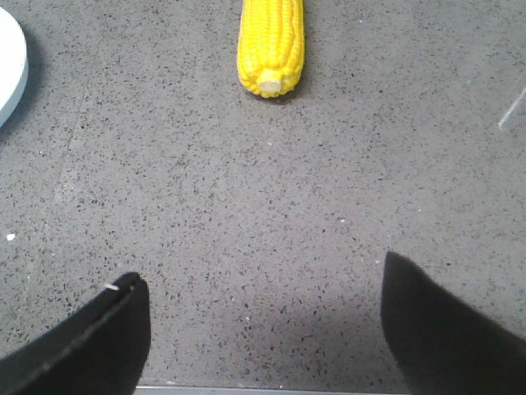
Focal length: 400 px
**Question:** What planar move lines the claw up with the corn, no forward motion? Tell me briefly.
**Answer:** Centering the claw on the corn means moving it 3 mm right and 65 mm up.

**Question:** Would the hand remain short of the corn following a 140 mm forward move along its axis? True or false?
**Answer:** True.

